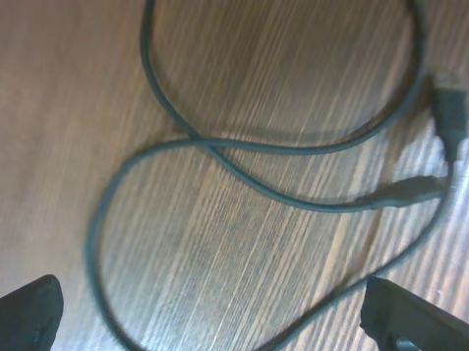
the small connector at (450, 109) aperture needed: 1.6 centimetres.
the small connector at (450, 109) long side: 4.6 centimetres.
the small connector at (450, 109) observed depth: 15.7 centimetres.
